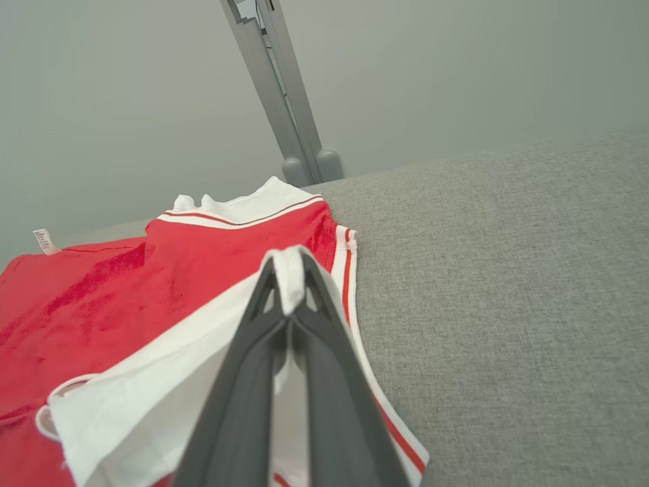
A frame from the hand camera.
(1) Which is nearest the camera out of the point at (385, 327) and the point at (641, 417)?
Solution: point at (641, 417)
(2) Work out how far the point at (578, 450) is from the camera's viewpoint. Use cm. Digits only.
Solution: 15.0
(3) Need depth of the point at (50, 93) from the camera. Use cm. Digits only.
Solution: 55.5
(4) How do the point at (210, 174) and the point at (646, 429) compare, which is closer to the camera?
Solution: point at (646, 429)
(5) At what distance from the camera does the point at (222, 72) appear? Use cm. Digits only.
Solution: 53.0
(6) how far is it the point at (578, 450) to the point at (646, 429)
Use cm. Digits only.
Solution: 2.7
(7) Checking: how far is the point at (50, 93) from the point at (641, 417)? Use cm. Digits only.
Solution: 79.3
